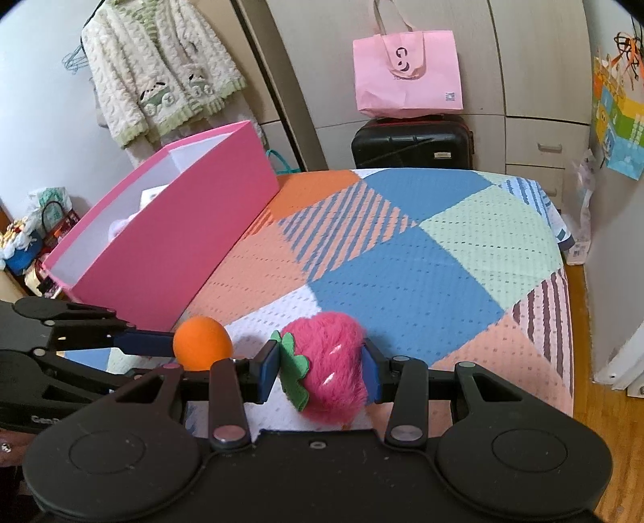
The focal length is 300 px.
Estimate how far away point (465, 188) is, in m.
0.30
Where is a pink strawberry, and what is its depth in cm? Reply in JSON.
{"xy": [326, 372], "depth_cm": 12.8}
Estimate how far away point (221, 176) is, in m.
0.31
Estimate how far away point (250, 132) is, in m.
0.34
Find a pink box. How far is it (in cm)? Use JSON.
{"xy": [169, 237], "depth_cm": 26.5}
